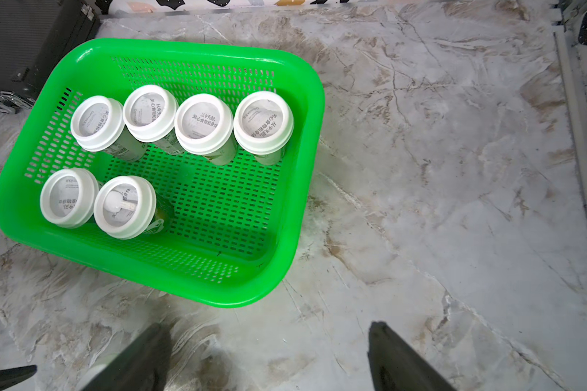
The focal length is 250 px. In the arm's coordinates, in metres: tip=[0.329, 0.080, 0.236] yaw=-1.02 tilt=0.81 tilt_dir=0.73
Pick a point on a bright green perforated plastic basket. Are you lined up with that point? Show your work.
Bright green perforated plastic basket: pixel (219, 296)
Spot straight below the gripper: (303, 301)
Gap right in the image ≈ -0.070 m
Gap up in the image ≈ 0.008 m
Image right, in the arm's axes = (cos(yaw), sin(yaw)) = (cos(-1.02), sin(-1.02)) = (0.523, -0.852)
Image up, in the arm's axes = (-sin(yaw), cos(yaw)) = (0.852, 0.523)
Move = gap right * image right + gap up * image up = -0.070 * (0.523, -0.852) + 0.008 * (0.852, 0.523) = (-0.030, 0.064) m
New position = tip + move = (0.329, 0.080) + (-0.030, 0.064) = (0.299, 0.144) m
Length of the move = sqrt((-0.030)^2 + 0.064^2) = 0.071 m
Lined up (within 0.02 m)? 0.071 >= 0.02, so no
